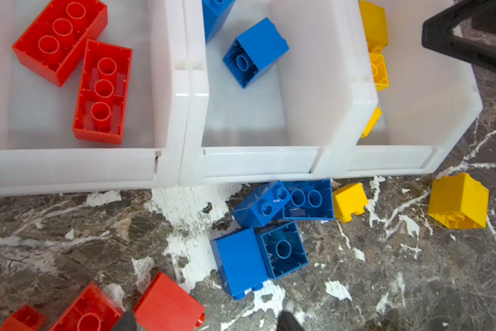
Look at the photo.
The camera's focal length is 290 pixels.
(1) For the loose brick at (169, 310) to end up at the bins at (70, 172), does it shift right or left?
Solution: left
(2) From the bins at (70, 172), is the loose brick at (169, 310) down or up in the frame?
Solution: down
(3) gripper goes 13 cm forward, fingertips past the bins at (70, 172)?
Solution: yes
